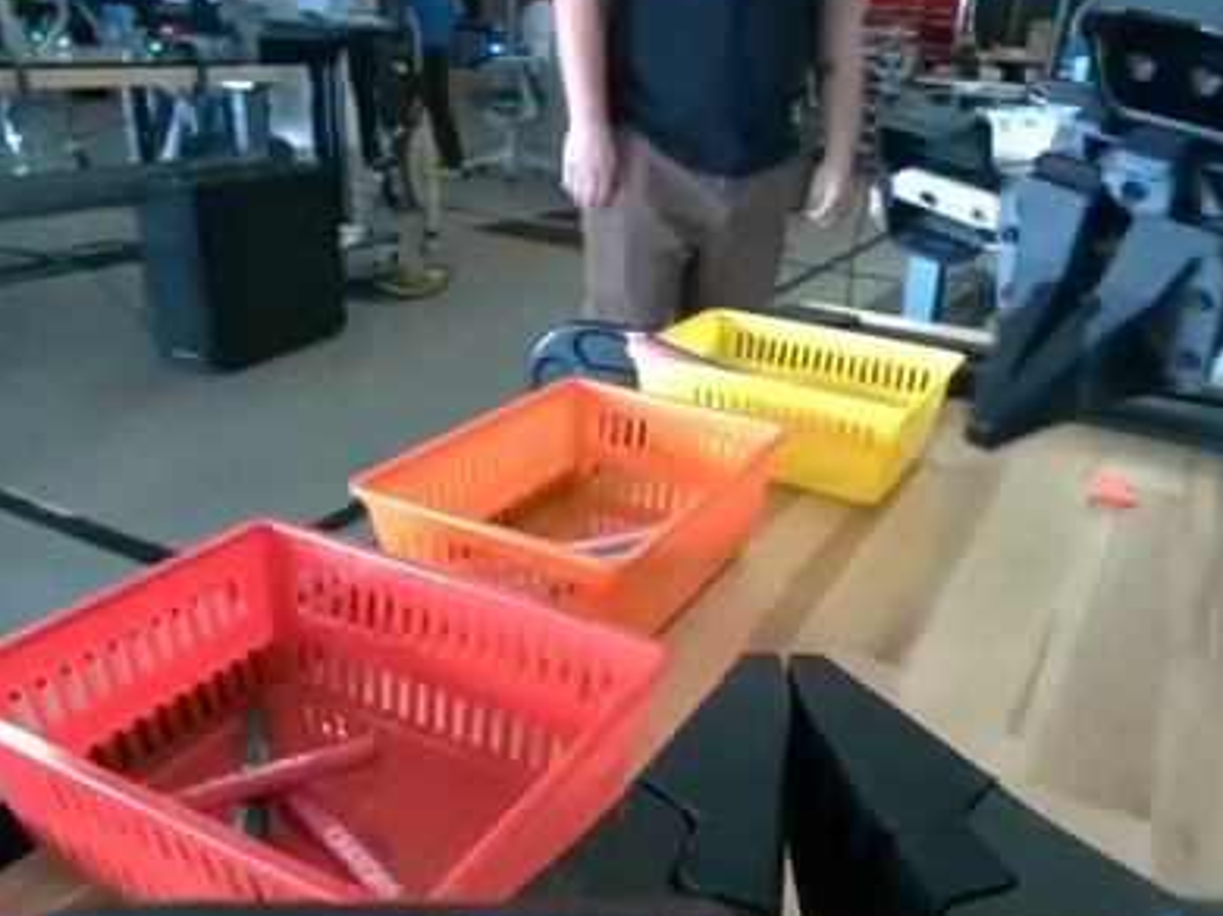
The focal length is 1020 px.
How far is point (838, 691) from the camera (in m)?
0.094
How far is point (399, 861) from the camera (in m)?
0.274
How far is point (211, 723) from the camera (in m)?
0.314
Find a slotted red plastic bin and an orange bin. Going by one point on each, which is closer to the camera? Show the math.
Slotted red plastic bin: pixel (283, 625), depth ≈ 33.5 cm
Orange bin: pixel (591, 462), depth ≈ 48.6 cm
Comparison: 33.5 < 48.6
Closer: slotted red plastic bin
